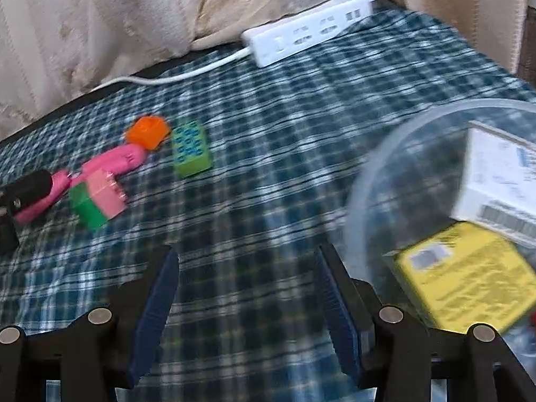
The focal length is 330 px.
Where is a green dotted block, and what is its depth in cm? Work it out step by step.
Position in the image: (187, 136)
Endpoints: (173, 153), (207, 144)
Apparent span = sqrt((207 - 173)^2 + (153 - 144)^2) = 35 px
Physical span: about 3.1 cm
Depth = focal length * physical span / apparent span = 330 * 3.1 / 35 = 29.2 cm
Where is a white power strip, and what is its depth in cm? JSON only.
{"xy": [276, 41], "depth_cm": 37.7}
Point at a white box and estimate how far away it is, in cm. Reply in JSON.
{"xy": [507, 192], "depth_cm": 12.6}
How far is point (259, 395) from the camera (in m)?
0.140
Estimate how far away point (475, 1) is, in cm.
36.3
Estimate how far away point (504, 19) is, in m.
0.339
